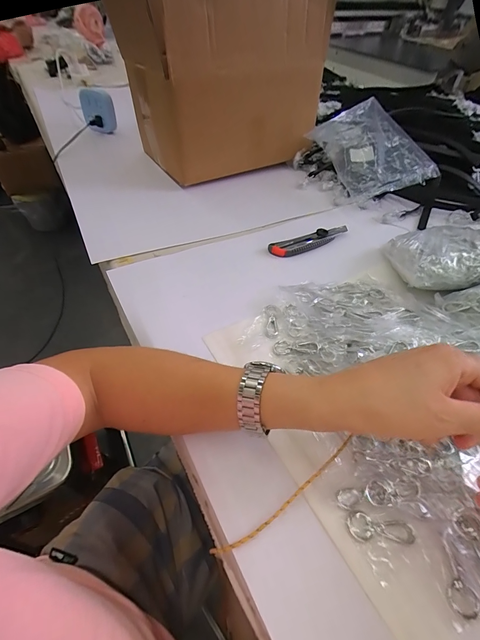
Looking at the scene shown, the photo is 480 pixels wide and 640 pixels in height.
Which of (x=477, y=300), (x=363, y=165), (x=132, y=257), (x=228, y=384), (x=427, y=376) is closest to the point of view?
(x=427, y=376)

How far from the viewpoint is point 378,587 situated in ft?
0.809

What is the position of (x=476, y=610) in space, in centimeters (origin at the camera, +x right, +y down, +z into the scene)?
(18.4, 22.6, 24.1)

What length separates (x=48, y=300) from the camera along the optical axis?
1523mm

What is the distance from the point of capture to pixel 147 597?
387 millimetres

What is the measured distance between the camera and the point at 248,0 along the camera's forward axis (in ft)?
1.992

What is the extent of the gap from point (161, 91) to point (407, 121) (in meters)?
0.588

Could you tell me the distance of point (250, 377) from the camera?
10.82 inches

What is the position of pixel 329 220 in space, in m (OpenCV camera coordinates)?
(0.176, -0.195, 0.605)

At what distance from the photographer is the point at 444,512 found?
0.276 metres

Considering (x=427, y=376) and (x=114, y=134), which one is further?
(x=114, y=134)

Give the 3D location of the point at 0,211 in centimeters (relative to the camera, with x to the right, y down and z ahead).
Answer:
(-155.0, -70.0, 200.4)

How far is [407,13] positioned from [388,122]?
4.421 ft

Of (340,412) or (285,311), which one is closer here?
(340,412)

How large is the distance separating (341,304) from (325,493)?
0.257 m

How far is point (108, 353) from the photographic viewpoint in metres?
0.315

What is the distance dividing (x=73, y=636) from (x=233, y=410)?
0.620 ft

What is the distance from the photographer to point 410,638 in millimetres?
230

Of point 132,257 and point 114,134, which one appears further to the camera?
point 114,134

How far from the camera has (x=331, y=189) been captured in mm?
702

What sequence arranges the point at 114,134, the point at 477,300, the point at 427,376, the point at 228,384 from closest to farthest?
1. the point at 427,376
2. the point at 228,384
3. the point at 477,300
4. the point at 114,134

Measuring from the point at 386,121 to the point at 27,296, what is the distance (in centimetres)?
164.5

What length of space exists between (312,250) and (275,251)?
74 millimetres
